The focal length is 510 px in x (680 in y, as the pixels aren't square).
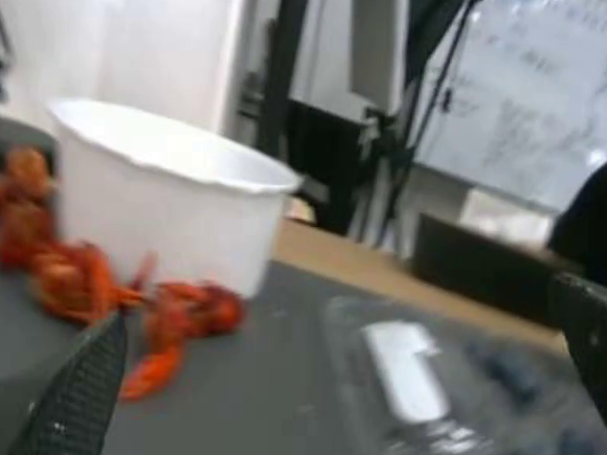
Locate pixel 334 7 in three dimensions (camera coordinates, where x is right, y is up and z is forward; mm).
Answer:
(158, 841, 2675)

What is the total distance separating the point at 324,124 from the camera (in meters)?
2.72

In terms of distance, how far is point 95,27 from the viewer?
0.77 metres

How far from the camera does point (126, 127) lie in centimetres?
54.8

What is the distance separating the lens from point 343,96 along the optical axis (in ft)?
9.10

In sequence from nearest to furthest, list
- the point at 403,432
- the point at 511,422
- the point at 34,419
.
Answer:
the point at 34,419, the point at 403,432, the point at 511,422

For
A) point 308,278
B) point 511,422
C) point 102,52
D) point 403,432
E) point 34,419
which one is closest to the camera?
point 34,419

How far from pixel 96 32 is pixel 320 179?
6.543 ft

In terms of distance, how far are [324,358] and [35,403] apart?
35.3 cm

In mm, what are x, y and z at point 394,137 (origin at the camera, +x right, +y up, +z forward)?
(361, 266, 2069)

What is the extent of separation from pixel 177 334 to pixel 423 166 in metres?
2.55

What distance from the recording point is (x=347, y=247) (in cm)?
79.5

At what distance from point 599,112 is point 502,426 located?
9.103ft

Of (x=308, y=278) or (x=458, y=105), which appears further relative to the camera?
(x=458, y=105)

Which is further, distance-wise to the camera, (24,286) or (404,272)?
(404,272)

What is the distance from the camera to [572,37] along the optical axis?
2.66 metres

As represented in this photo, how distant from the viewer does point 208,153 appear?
1.896ft

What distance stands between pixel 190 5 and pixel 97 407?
68.2 centimetres

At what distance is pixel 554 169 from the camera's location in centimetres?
279.2

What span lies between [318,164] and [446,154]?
2.210 ft

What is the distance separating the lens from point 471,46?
2.64m

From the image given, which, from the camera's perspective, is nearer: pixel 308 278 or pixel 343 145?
pixel 308 278

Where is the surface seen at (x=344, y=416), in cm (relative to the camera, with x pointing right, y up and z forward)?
(2.9, -9.9, 35.1)
